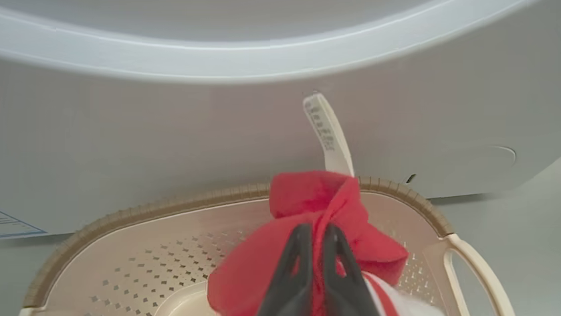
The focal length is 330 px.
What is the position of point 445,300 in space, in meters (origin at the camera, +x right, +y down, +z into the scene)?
(0.106, 0.091, 0.191)

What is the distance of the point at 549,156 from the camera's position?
0.276 metres

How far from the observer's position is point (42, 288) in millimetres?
189

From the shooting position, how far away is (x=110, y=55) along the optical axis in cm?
15.8

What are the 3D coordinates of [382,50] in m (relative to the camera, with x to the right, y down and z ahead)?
(0.049, -0.051, 0.158)

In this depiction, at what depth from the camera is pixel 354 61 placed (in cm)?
16.0

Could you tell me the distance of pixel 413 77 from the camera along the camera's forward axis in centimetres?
17.1

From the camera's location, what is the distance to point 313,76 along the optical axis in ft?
0.536

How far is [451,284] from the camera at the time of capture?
0.189 meters

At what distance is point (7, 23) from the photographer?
148mm

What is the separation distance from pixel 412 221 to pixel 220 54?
0.159m

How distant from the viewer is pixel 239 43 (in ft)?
0.543

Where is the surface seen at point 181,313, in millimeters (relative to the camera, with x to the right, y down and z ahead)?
(-83, 130, 268)
